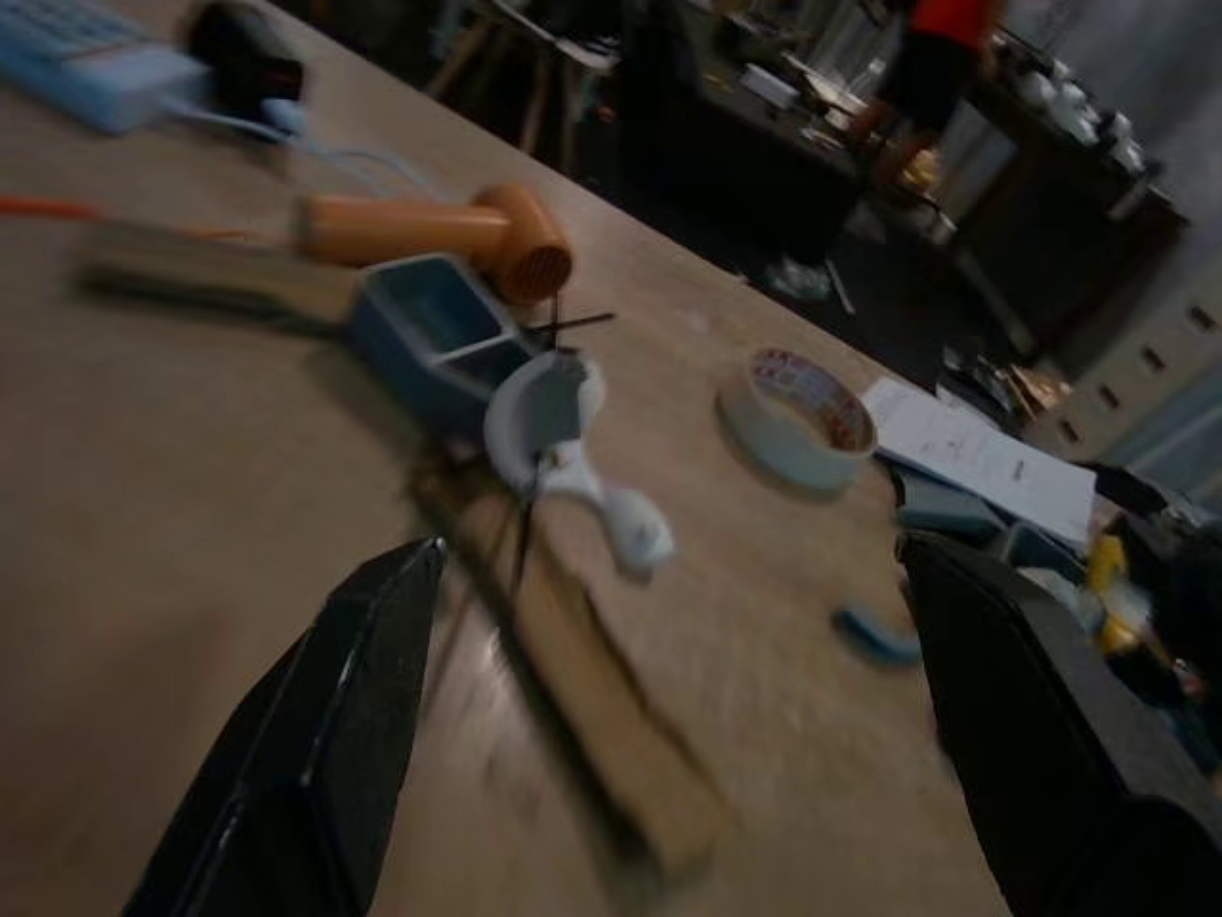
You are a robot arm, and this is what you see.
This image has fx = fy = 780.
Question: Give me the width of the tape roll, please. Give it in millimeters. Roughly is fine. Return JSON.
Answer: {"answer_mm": 89}

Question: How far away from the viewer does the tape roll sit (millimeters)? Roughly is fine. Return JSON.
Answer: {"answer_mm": 428}

